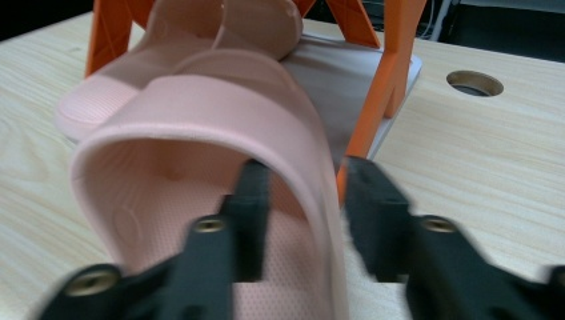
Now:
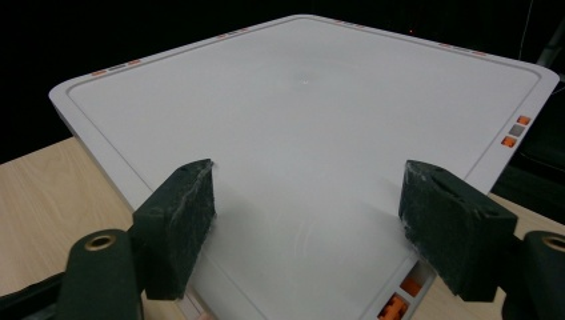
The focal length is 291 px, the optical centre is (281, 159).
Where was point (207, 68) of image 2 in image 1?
out of view
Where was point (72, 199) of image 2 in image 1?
out of view
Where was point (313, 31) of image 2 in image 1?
out of view
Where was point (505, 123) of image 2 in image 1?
out of view
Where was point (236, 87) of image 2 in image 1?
out of view
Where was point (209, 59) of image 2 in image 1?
out of view
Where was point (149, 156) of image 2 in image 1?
out of view
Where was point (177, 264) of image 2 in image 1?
on the gripper
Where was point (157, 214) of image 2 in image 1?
on the gripper
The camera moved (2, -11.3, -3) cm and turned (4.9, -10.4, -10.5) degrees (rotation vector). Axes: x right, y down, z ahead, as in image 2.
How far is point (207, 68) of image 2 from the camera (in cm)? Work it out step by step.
In image 1: out of view, so can't triangulate
Depth ≈ 22.9 cm
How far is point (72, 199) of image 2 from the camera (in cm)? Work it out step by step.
In image 1: out of view, so can't triangulate
Depth ≈ 34.7 cm
